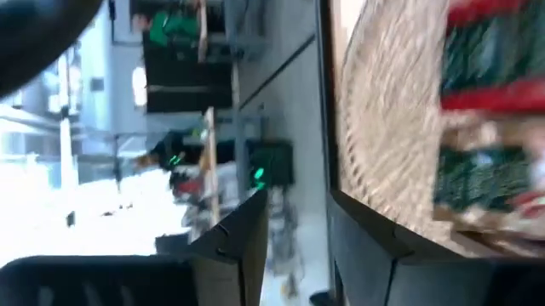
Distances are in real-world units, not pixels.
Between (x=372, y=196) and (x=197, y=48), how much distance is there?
11.276 ft

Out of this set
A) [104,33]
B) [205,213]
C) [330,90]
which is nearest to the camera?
[330,90]

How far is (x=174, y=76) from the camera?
3.320 meters

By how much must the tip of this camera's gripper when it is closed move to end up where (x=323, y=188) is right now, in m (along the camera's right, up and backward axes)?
(0.420, -0.269, -2.317)

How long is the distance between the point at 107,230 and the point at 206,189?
160.1 cm

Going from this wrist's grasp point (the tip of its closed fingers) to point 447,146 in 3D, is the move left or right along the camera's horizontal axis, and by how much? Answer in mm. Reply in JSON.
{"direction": "right", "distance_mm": 100}

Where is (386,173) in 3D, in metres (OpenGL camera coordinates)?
(0.135, -0.022, -0.332)

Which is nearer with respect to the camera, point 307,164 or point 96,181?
point 307,164

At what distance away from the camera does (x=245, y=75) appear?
4.449 meters

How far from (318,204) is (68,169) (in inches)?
123.73

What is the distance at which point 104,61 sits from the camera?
11.318 ft

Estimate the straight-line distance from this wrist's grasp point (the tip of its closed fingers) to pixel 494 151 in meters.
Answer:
0.123

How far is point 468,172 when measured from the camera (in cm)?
16.5

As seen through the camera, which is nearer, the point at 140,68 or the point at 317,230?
the point at 317,230

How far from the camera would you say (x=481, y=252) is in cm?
16.4

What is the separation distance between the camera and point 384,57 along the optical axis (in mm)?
322

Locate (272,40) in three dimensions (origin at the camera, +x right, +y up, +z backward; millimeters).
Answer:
(-25, 1418, -3387)

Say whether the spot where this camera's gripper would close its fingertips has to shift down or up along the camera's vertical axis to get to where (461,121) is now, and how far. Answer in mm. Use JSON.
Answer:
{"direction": "up", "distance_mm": 40}

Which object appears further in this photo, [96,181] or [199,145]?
[96,181]

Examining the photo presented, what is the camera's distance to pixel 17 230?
3200mm

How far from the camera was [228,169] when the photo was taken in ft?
9.331

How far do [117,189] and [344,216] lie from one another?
4.091 metres

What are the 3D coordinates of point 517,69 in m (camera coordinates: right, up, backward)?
(0.122, 0.043, -0.137)

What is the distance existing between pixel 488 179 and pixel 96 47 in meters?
4.234

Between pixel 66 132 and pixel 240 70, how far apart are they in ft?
8.895

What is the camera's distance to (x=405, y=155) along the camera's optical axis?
0.299 meters

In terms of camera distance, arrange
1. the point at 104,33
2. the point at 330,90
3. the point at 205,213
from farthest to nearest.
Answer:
the point at 104,33
the point at 205,213
the point at 330,90
